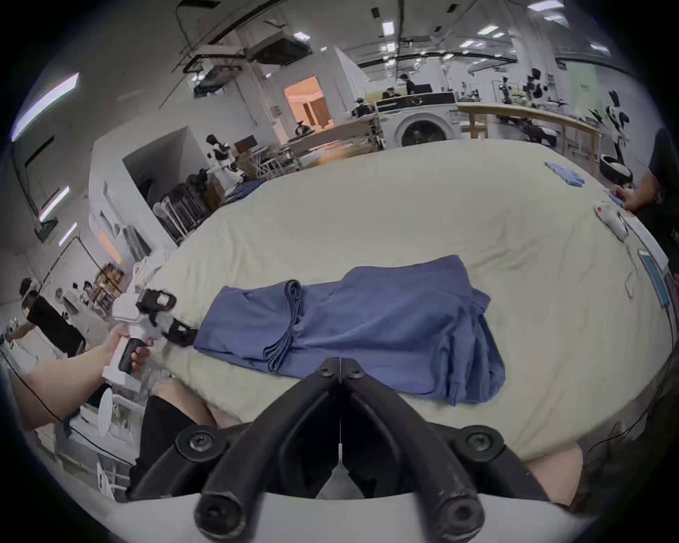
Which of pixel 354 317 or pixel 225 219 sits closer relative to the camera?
pixel 354 317

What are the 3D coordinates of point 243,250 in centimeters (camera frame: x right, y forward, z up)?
(-26.4, 51.3, 5.8)

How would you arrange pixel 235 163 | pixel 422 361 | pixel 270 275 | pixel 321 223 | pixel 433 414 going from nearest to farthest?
pixel 433 414 → pixel 422 361 → pixel 270 275 → pixel 321 223 → pixel 235 163

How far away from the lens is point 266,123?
4.604 m

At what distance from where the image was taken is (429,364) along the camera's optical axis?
182 millimetres

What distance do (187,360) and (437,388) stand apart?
1.368 feet

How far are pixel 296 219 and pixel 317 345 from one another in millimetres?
398

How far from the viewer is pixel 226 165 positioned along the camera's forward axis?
3.116m

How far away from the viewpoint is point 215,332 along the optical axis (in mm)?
302

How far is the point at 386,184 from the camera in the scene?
0.541 meters

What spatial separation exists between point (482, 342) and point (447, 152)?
2.604 feet

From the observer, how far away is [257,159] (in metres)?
4.069

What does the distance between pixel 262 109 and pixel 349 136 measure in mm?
5175

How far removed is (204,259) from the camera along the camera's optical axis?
58.4 centimetres

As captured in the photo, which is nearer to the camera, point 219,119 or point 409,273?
point 409,273

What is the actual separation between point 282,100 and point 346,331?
23.320 feet

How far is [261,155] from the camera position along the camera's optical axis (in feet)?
13.807

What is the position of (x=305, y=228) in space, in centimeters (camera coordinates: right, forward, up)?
(-8.3, 48.3, 10.5)

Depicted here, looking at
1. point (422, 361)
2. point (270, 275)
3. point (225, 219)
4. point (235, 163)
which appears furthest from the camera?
point (235, 163)

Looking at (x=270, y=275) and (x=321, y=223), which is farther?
(x=321, y=223)

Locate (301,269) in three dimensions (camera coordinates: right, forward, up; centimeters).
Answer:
(-7.0, 36.8, 0.4)

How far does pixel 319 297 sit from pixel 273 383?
0.453 feet

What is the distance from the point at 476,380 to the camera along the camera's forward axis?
0.475 ft
